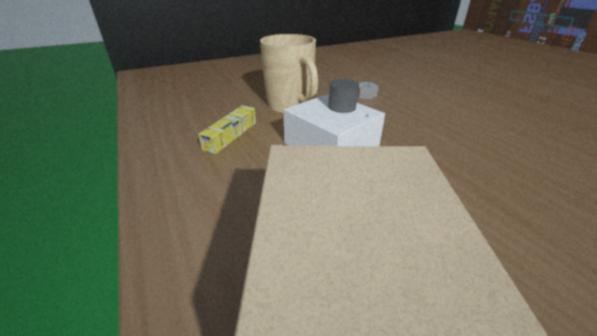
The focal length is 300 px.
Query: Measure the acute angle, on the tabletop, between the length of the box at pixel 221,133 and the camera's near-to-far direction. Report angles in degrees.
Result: 24 deg
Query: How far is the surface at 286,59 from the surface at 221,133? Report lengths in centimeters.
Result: 13.6 cm
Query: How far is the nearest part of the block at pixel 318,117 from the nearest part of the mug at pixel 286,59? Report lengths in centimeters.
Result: 1.7 cm
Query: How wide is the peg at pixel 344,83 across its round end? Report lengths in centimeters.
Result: 3.3 cm
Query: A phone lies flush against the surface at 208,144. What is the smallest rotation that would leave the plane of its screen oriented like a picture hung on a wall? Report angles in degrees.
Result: 0 deg
